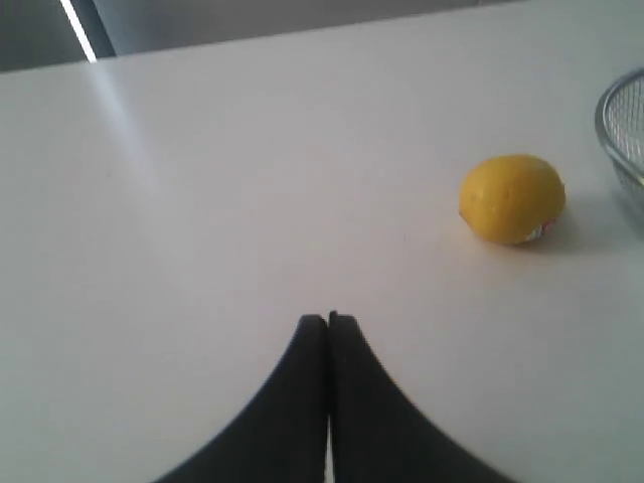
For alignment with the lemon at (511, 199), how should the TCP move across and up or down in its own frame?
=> right by 11.1 cm, then down by 2.0 cm
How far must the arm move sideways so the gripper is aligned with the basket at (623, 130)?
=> right by 20.9 cm
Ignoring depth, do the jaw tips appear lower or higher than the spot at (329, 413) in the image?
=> higher
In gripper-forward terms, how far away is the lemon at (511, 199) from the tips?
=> 17.8 cm
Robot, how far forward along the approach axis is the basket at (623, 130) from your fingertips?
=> 24.8 cm
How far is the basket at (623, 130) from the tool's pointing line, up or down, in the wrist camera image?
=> up by 0.8 cm
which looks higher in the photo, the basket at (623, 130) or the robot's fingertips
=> the basket at (623, 130)
